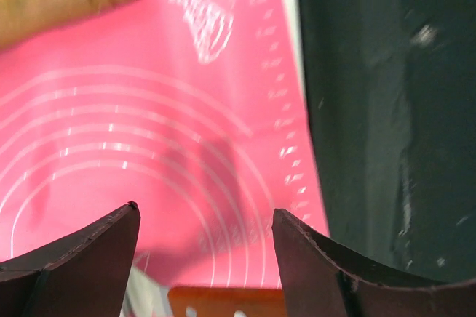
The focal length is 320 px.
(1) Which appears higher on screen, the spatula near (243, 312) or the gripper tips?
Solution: In the image, the gripper tips appear higher than the spatula near (243, 312).
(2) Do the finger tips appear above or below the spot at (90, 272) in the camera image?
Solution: In the camera image, the finger tips are above the spot at (90, 272).
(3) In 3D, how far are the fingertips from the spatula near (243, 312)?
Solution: 5.3 centimetres, roughly.
